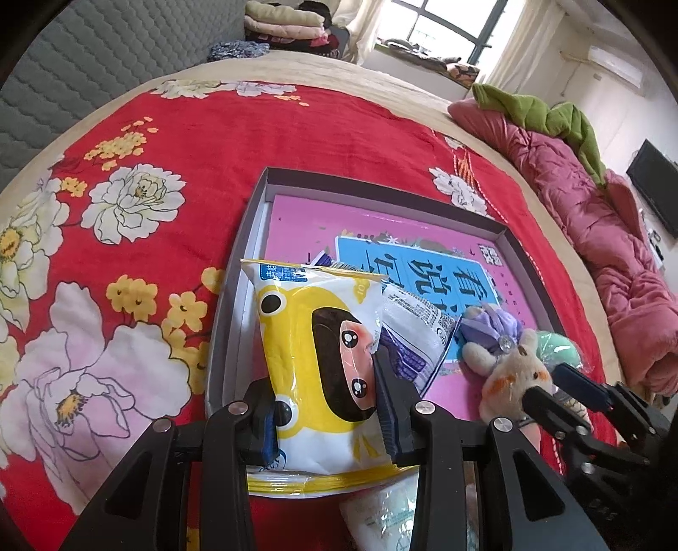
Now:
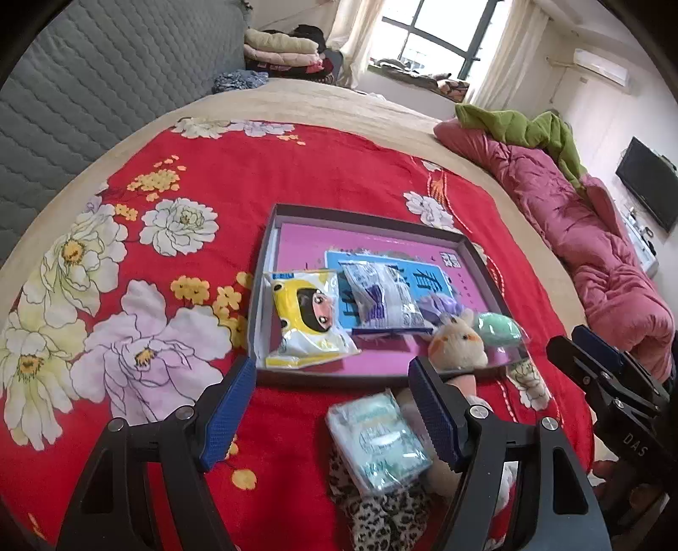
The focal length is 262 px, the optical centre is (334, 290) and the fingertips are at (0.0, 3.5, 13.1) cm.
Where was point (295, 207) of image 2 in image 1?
[293, 174]
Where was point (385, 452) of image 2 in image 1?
out of view
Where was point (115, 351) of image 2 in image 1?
[37, 393]
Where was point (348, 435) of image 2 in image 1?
[380, 543]
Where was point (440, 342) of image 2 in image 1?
[505, 382]
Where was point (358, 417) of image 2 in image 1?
[394, 518]
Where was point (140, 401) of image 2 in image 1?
[70, 476]
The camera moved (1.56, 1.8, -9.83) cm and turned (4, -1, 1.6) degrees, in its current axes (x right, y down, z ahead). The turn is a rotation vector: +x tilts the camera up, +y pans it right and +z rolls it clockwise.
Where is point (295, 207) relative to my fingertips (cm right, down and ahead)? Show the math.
In image 1: (293, 174)
Lens distortion: too large to triangulate
Estimated depth ≈ 32.8 cm
Right of the camera ≈ -5.1 cm
Down from the camera ≈ -10.8 cm
Offset = (right, down, depth) − fingertips = (-5.1, -10.8, 32.8) − (0.0, 3.5, 13.1) = (-5.1, -14.3, 19.7) cm
If I closed now, would that point be between the fingertips? no
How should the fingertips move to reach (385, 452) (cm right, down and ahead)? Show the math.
In image 1: out of view, so can't triangulate
Estimated depth ≈ 15.1 cm
Right of the camera ≈ 3.5 cm
Down from the camera ≈ 11.0 cm
Offset = (right, down, depth) − fingertips = (3.5, 11.0, 15.1) − (0.0, 3.5, 13.1) = (3.5, 7.5, 2.0) cm
If I closed now, would that point be between the fingertips? no
